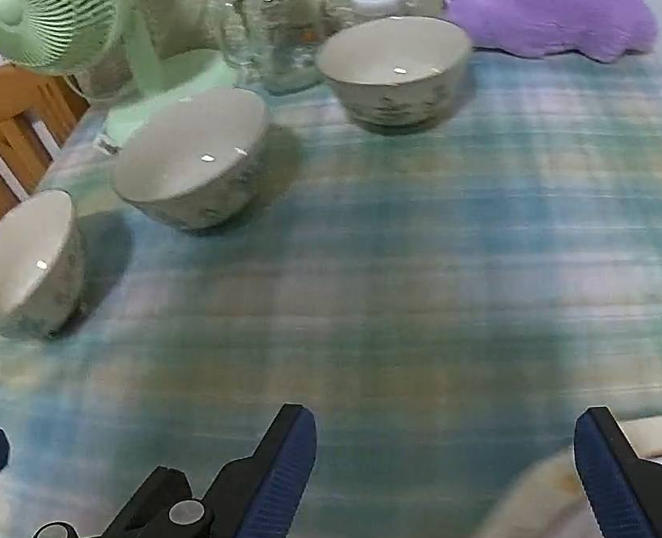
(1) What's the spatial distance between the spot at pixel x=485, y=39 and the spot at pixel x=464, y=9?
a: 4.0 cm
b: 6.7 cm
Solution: a
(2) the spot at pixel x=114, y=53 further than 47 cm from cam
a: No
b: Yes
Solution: b
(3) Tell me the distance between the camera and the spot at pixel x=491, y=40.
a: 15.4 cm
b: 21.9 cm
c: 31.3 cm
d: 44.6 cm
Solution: d
